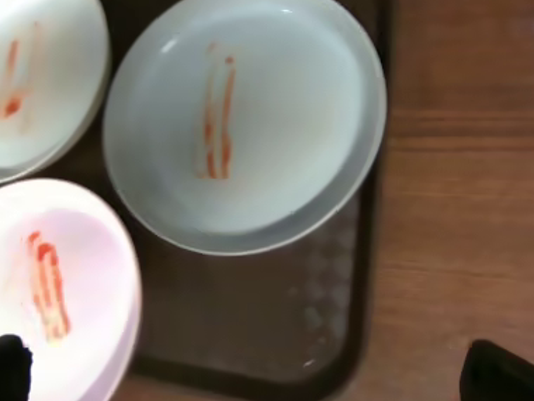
end effector tip to the brown tray at (252, 336) distance: 19 cm.
